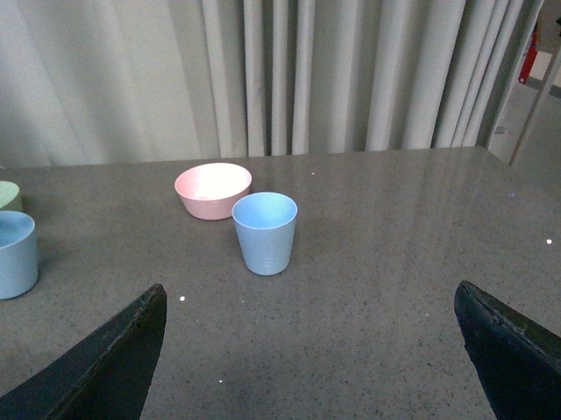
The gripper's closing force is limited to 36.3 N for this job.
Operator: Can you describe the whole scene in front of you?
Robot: I see a dark grey, speckled surface with a pink bowl, light blue cups and part of a pale green item at the left edge. Behind it hangs a pale curtain with vertical folds. Two dark gripper fingers reach in from the lower left and lower right.
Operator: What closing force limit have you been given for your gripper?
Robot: My gripper's closing force limit is 36.3 N.
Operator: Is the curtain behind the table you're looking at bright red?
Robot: No, it's pale, whitish grey.
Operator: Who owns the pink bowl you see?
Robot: I can't tell who owns the pink bowl from a photo.
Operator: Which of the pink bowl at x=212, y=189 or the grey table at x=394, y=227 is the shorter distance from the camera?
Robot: The grey table
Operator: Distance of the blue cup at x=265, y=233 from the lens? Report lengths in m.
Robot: Around 0.383 meters
